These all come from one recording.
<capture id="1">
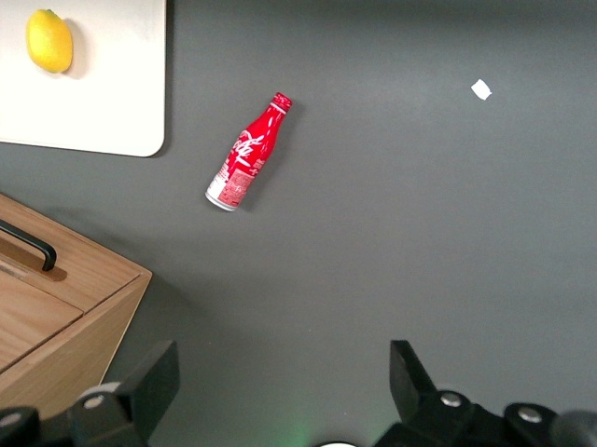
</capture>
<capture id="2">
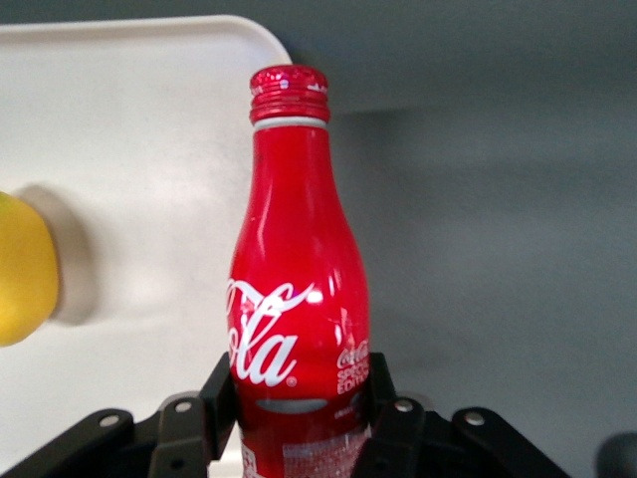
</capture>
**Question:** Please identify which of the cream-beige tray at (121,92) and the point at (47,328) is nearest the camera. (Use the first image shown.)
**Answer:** Looks like the point at (47,328).

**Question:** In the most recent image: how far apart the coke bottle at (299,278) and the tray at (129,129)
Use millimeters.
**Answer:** That's roughly 155 millimeters.

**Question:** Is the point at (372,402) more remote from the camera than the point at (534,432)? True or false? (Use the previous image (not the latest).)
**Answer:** true

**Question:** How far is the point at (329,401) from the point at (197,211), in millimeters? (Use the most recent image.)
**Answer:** Just about 142 millimeters.

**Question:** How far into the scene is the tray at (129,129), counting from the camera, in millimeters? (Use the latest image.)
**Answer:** The depth is 211 millimeters.

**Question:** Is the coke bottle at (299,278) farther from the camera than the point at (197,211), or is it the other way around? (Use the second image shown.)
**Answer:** The point at (197,211) is the more distant one.

